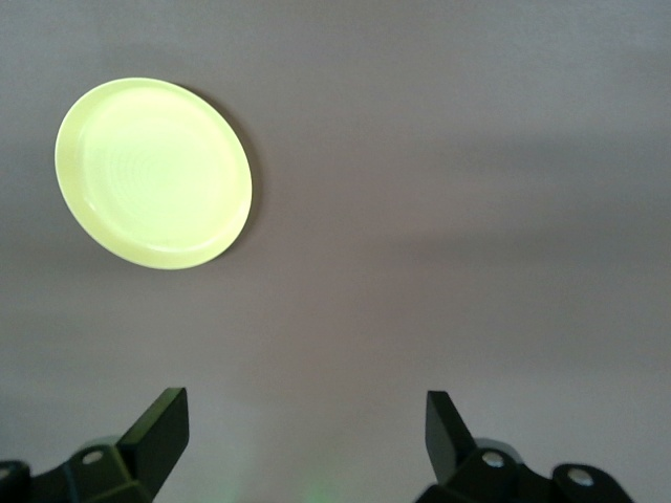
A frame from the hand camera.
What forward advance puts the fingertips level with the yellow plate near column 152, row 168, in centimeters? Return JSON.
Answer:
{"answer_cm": 25.2}
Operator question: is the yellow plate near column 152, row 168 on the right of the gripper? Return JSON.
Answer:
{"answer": false}
